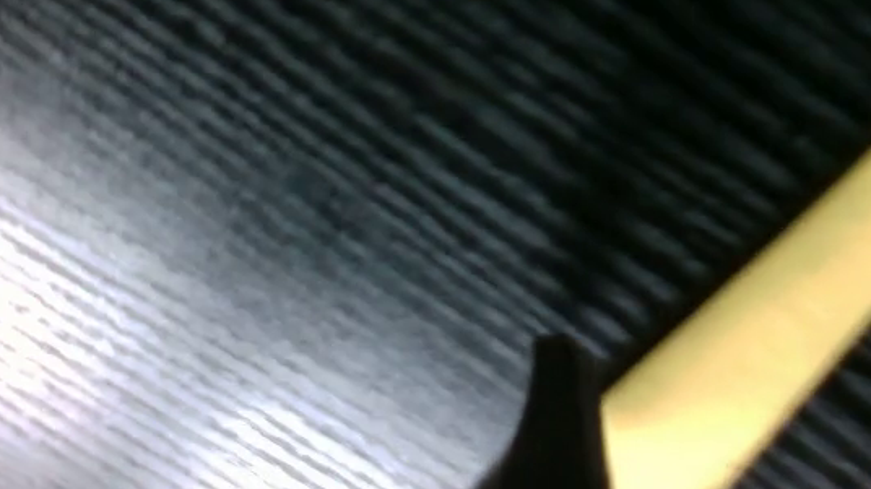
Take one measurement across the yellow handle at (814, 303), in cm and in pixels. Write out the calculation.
Actual size ≈ 1.8 cm
Edges: (764, 252), (853, 342)
Size in pixels = √((853 − 764)² + (342 − 252)²) = 127 px
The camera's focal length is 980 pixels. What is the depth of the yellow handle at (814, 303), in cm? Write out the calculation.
Distance = focal length × actual size ÷ size in pixels = 980 × 1.8 ÷ 127 = 13.9 cm
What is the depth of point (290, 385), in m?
0.150
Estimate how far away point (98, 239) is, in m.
0.148
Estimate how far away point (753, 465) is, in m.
0.145
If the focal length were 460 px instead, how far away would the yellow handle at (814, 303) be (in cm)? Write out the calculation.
Distance = focal length × actual size ÷ size in pixels = 460 × 1.8 ÷ 127 = 6.5 cm
